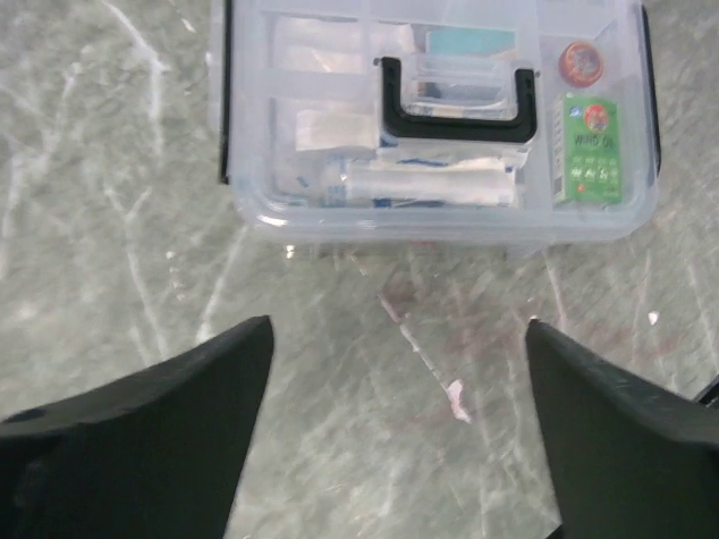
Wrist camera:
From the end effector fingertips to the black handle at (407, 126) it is 12 centimetres.
